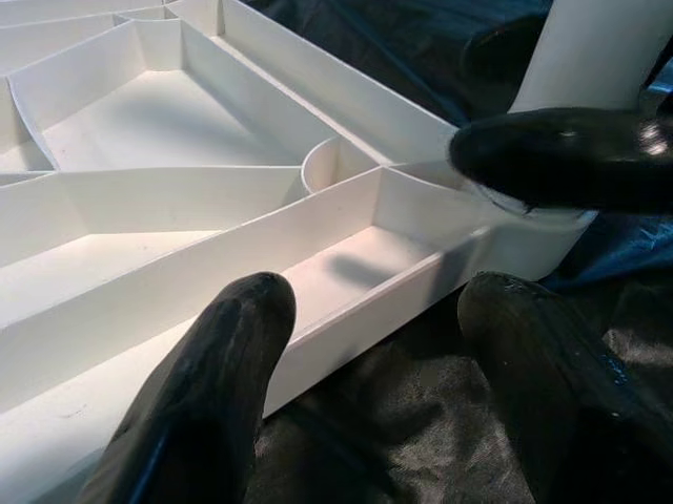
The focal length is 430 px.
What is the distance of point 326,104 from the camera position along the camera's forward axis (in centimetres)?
26.4

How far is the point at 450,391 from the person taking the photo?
5.83 inches

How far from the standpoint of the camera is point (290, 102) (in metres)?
0.21

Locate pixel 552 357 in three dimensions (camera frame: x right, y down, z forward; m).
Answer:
(0.033, 0.016, 0.067)

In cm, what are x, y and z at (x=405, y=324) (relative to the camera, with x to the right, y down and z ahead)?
(2.5, 2.8, 16.5)

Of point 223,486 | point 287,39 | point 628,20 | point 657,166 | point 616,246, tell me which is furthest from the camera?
point 287,39

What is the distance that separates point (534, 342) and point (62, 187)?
0.17 meters

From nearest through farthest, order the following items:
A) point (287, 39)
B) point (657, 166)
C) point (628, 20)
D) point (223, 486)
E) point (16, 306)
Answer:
point (223, 486), point (657, 166), point (628, 20), point (16, 306), point (287, 39)

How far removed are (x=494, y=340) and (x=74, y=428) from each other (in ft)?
0.41

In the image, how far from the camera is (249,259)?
159 mm

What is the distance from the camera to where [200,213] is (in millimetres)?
178

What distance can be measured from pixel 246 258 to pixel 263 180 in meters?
0.03

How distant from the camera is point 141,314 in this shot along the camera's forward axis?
0.14 meters

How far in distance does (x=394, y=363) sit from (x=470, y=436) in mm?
34

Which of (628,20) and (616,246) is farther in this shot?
(616,246)

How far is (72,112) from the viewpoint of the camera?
0.23 m

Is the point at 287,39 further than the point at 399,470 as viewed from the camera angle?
Yes

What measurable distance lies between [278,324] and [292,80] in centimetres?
23.0

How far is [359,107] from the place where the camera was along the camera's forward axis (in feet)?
0.80

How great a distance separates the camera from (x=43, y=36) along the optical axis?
0.766 feet

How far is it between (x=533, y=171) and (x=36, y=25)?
269 millimetres

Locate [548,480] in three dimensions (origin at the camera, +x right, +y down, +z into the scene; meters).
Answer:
(0.033, 0.036, 0.068)

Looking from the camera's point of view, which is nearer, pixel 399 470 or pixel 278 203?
pixel 399 470
